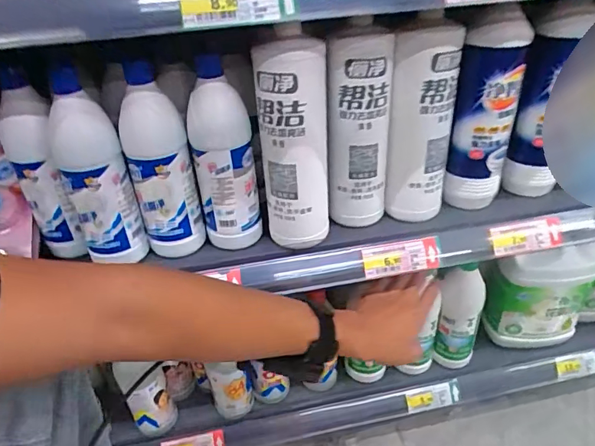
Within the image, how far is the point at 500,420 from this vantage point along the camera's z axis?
790 millimetres

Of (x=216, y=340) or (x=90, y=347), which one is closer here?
(x=90, y=347)

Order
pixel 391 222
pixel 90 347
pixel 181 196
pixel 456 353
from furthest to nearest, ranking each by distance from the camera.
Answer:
pixel 456 353
pixel 391 222
pixel 181 196
pixel 90 347

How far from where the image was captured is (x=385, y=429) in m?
0.771

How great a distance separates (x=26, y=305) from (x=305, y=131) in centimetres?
28.3

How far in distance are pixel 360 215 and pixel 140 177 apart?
26.0 centimetres

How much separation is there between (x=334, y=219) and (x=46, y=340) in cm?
34.1

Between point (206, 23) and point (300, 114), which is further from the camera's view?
point (300, 114)

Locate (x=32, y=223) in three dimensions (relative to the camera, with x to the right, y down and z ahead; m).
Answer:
(-0.312, 0.001, 0.525)

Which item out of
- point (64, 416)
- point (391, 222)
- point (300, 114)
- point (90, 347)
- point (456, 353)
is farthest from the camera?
point (456, 353)

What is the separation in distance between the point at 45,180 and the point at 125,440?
0.420 metres

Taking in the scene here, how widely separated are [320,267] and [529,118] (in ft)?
1.032

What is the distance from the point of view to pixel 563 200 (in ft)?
1.916

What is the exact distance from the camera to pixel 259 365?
65.2cm

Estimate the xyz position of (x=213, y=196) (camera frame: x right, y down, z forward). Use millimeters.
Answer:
(-92, -30, 492)

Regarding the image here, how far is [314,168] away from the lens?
0.468 m

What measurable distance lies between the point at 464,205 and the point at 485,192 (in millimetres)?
30

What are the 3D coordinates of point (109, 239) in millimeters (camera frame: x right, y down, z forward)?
(-208, 18, 494)

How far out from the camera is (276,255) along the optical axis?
0.526 meters

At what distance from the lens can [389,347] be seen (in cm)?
50.5

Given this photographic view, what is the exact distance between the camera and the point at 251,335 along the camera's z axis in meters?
0.417

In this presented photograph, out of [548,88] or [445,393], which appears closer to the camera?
[548,88]

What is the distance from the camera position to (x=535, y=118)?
0.545 m
